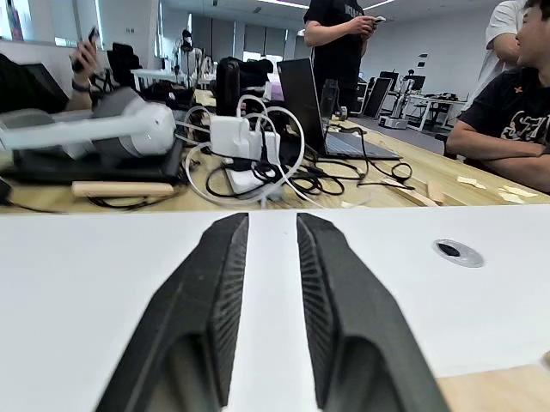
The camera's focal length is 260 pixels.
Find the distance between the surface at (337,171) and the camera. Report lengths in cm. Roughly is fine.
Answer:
64
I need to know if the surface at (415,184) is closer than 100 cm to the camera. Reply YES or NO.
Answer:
YES
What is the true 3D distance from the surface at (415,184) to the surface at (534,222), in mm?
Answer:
219
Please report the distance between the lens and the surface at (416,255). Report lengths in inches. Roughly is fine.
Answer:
13
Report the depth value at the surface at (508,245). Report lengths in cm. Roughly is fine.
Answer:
38
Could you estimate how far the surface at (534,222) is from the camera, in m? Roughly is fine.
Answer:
0.47
